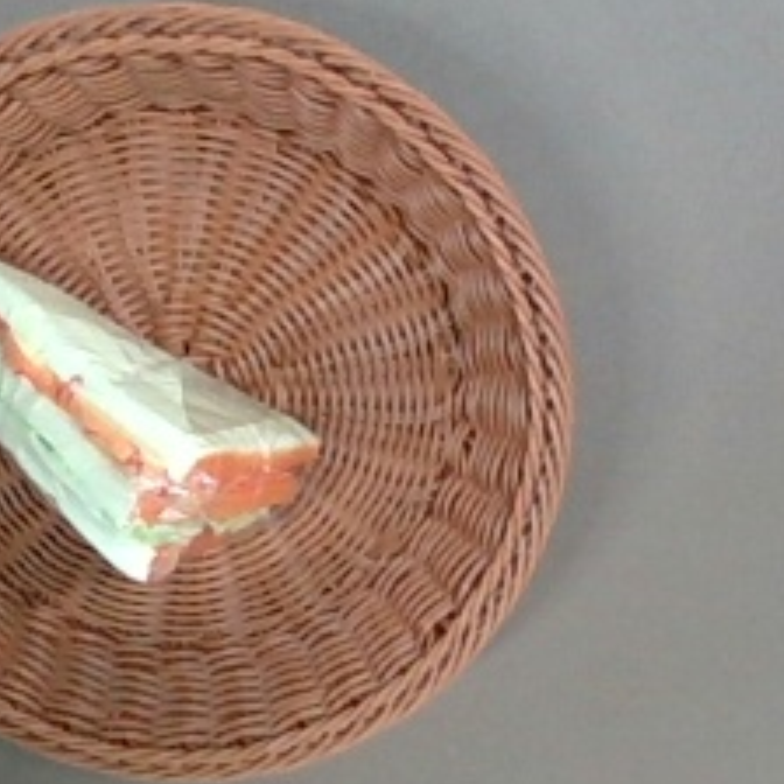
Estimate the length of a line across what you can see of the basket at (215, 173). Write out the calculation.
True size: about 28.8 cm
Edge pixels: (176, 5), (176, 778)
Size in the image = 778 - 5 = 773 px
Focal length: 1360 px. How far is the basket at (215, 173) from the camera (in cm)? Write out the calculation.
Depth = focal length * true size / size in the image = 1360 * 28.8 / 773 = 50.7 cm
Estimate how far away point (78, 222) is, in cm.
52.6
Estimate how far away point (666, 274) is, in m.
0.54
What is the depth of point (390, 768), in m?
0.58
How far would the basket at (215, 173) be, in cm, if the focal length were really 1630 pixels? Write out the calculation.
Depth = focal length * true size / size in the image = 1630 * 28.8 / 773 = 60.7 cm
